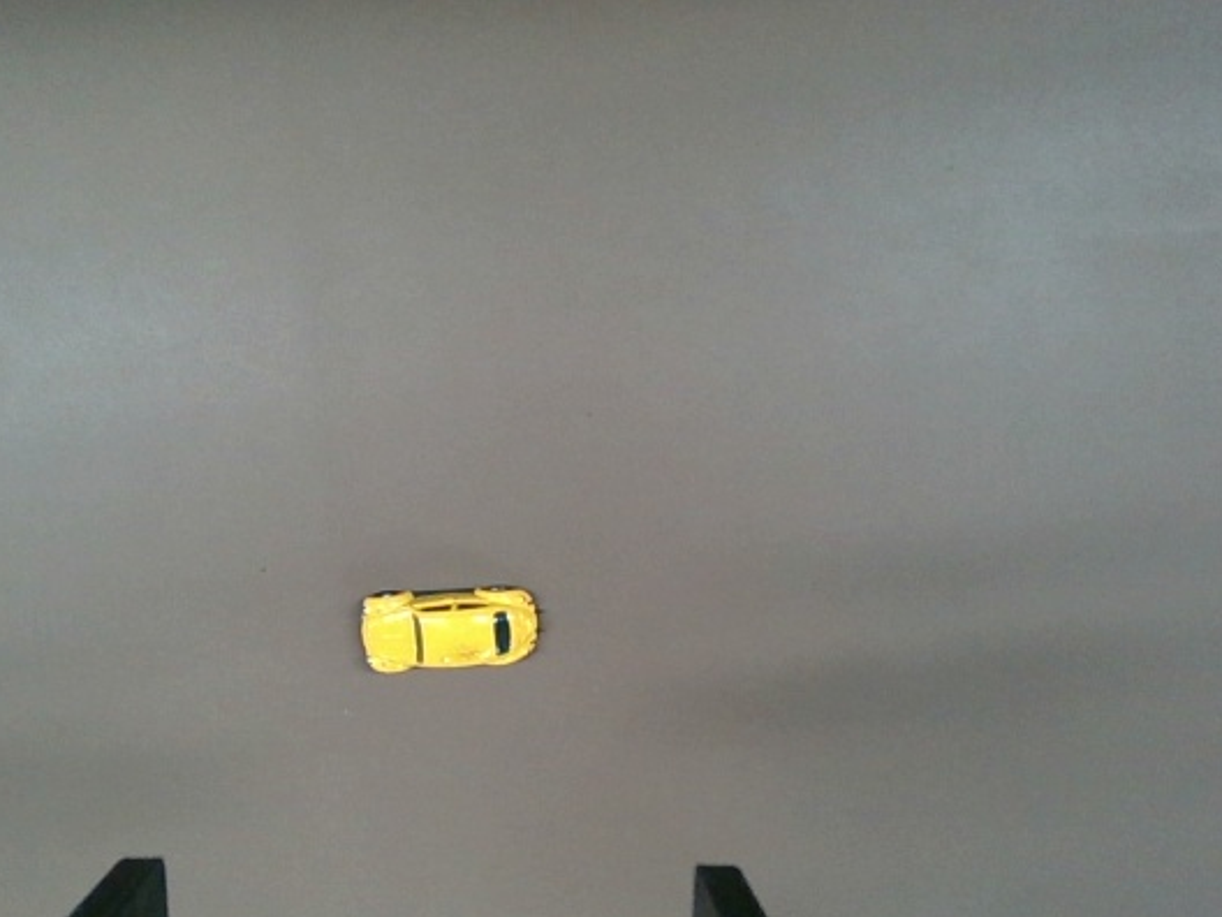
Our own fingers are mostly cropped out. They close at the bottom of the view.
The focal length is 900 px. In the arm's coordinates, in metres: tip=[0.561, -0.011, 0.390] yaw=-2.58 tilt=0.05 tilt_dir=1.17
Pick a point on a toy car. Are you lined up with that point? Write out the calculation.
Toy car: pixel (452, 628)
Where the gripper would land: (498, 563)
Error right in the picture ~ -0.026 m
Error up in the picture ~ -0.033 m
Picture right, in the arm's axes = (cos(yaw), sin(yaw)) = (cos(-2.58), sin(-2.58)) = (-0.846, -0.533)
Picture up, in the arm's axes = (-sin(yaw), cos(yaw)) = (0.533, -0.846)
Move = error right * picture right + error up * picture up = -0.026 * (-0.846, -0.533) + (-0.033) * (0.533, -0.846) = (0.004, 0.042) m
Target = tip + move = (0.561, -0.011) + (0.004, 0.042) = (0.565, 0.031) m
Length of the move = sqrt(0.004**2 + 0.042**2) = 0.042 m
Lined up (within 0.02 m)? 0.042 >= 0.02, so no
